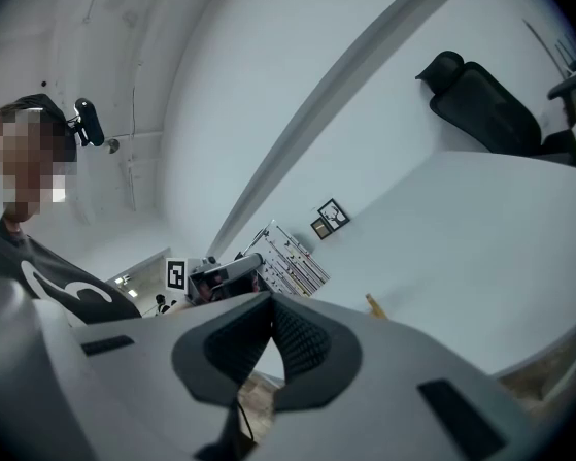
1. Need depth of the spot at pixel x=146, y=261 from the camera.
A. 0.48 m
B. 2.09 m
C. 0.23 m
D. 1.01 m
B
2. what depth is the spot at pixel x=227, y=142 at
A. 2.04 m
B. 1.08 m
B
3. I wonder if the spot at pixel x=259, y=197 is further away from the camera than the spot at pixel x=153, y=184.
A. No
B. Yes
A
